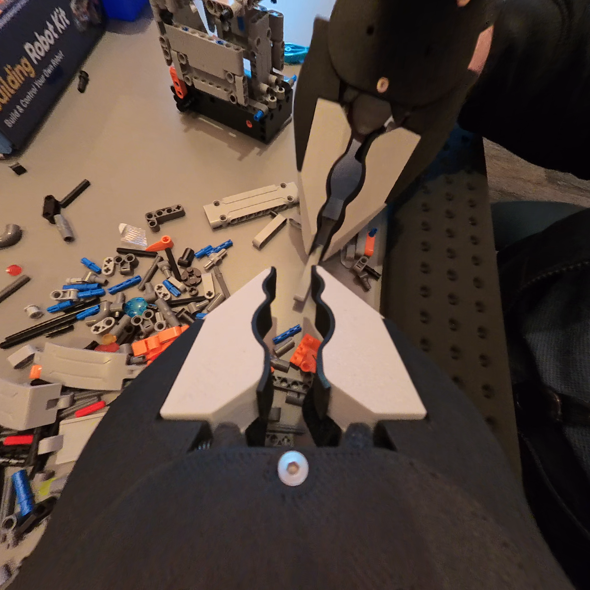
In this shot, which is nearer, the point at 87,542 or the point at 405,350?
the point at 87,542

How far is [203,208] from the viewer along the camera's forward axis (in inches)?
8.98

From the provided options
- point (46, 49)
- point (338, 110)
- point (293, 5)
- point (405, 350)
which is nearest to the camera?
point (405, 350)

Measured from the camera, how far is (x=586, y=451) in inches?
6.33

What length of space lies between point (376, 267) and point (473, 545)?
0.202 m

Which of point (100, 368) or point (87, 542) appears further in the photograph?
point (100, 368)

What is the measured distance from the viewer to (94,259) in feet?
0.657

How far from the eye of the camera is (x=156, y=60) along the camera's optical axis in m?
0.291

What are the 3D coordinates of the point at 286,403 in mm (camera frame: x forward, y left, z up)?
(177, 6, -78)

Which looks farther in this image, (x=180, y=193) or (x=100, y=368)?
(x=180, y=193)

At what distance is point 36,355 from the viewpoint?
16.5 cm

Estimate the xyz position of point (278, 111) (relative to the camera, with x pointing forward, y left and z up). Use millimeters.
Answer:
(250, 15, 183)

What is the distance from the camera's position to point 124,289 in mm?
194

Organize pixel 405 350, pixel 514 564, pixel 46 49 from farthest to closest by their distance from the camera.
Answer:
pixel 46 49 > pixel 405 350 > pixel 514 564

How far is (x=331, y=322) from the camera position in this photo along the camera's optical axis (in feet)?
0.310

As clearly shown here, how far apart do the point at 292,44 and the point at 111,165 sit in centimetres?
26.8

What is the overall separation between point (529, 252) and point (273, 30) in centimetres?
30.6

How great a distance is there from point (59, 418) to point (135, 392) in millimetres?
147

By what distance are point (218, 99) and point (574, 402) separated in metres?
0.380

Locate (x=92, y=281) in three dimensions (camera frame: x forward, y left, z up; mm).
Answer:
(189, 153, 10)

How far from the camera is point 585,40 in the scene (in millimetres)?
168

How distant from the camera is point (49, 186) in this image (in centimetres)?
21.9

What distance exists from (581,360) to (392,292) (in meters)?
0.134
